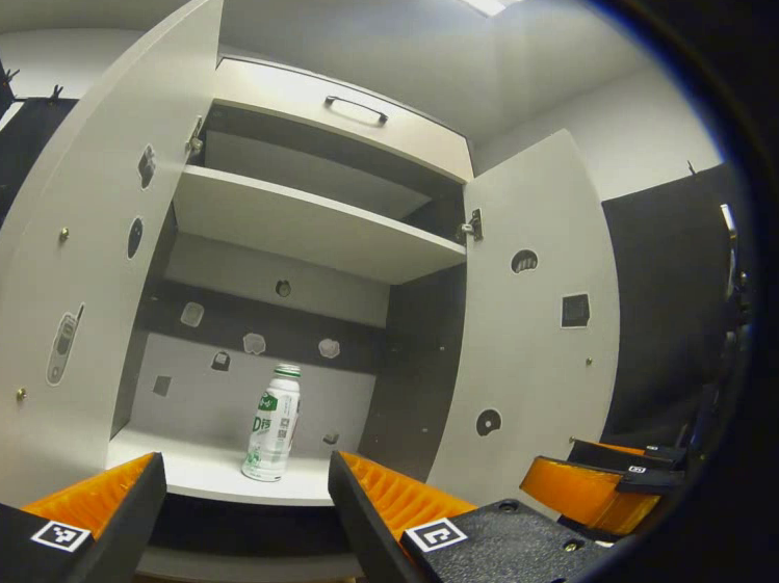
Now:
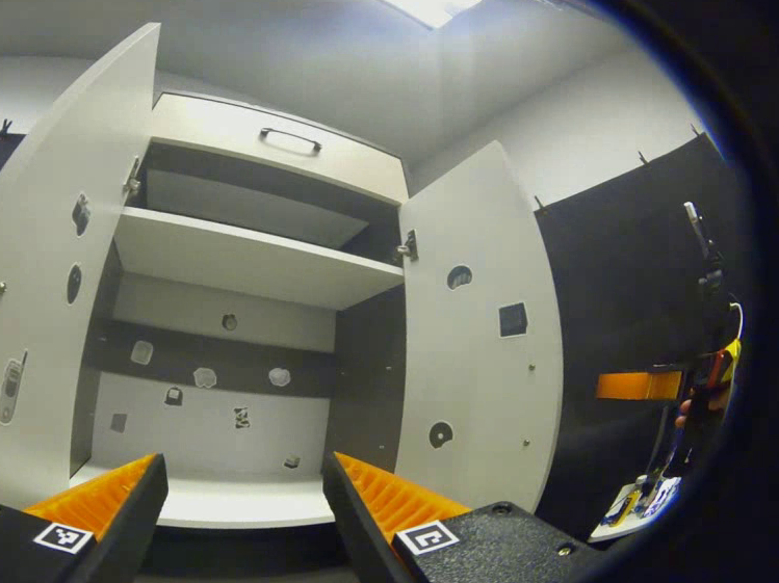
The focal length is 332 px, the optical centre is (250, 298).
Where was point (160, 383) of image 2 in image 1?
[208, 347]
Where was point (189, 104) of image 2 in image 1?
[252, 69]
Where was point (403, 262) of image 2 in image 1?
[466, 240]
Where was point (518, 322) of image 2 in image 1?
[580, 314]
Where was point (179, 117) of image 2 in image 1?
[242, 81]
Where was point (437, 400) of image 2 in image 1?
[489, 386]
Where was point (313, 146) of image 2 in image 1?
[379, 116]
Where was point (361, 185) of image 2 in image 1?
[427, 159]
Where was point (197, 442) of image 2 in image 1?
[238, 410]
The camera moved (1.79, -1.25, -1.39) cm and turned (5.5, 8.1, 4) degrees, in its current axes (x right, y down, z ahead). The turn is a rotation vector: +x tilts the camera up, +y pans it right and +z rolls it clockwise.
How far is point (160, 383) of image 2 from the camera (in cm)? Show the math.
Match in image 1: (208, 347)
Lens distortion: too large to triangulate
Estimated depth ≈ 62.3 cm
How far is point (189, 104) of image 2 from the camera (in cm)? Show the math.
Match in image 1: (252, 69)
Lens distortion: too large to triangulate
Estimated depth ≈ 53.3 cm
